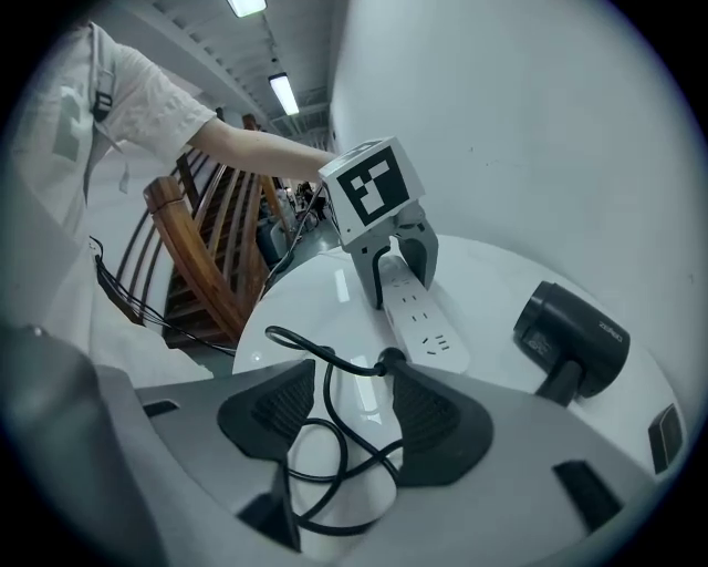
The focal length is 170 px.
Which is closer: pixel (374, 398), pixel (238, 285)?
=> pixel (374, 398)
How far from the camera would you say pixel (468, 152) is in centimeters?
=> 33
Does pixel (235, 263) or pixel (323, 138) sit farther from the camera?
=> pixel (323, 138)
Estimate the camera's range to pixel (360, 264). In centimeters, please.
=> 21
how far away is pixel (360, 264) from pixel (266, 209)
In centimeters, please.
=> 262
